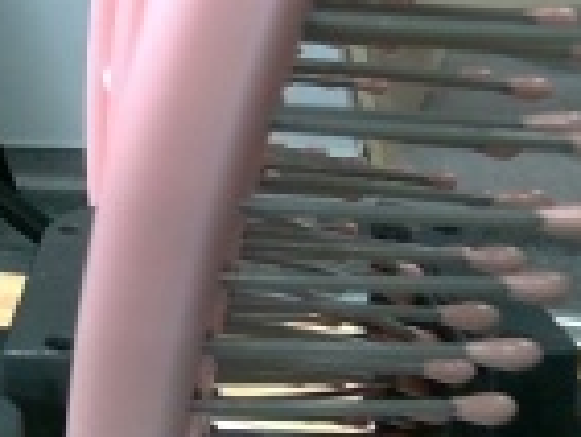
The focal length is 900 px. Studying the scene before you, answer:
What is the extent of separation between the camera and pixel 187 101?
0.182ft

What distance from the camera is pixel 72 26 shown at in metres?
1.60

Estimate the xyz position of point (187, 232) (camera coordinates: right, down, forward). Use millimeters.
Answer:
(-7, 1, 58)

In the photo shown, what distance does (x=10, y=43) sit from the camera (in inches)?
65.62

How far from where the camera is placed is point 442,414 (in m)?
0.08

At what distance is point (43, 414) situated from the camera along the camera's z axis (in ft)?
0.25

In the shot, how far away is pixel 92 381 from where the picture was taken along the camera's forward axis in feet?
0.20

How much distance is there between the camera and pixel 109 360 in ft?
0.20

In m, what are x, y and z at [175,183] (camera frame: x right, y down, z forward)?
(-0.008, -0.002, 0.057)

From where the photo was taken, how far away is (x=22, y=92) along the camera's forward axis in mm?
1733

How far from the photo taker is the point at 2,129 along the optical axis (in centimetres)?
180.5

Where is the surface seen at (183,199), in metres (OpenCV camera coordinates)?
(-0.007, -0.001, 0.057)
